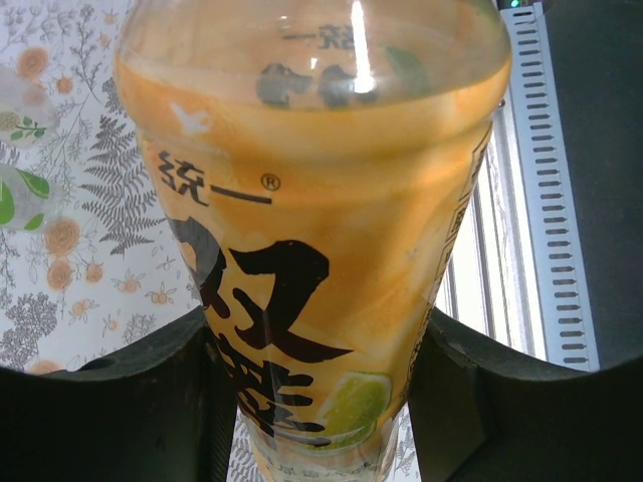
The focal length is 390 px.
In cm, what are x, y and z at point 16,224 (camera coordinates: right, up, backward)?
(-28.6, 1.7, -37.0)

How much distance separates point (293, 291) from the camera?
0.201ft

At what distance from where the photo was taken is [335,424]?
89 mm

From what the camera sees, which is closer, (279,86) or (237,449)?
(279,86)

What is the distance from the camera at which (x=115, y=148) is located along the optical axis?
1.379ft

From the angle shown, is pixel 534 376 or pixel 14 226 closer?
pixel 534 376

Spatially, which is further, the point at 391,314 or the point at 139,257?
the point at 139,257

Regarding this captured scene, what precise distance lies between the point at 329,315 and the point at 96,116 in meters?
0.47

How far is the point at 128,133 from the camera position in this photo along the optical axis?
0.42m

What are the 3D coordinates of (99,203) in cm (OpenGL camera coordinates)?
(-23.0, 4.1, -41.2)

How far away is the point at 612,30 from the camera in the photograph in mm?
369

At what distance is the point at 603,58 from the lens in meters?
0.37

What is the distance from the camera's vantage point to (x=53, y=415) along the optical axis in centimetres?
4.5

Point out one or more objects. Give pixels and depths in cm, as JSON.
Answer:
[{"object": "amber bottle", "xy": [322, 281], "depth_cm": 5.9}]

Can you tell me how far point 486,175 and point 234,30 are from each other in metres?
0.36

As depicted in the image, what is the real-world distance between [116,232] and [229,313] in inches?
15.13

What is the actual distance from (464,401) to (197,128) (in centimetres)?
6.9

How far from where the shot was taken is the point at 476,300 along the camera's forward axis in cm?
34.7
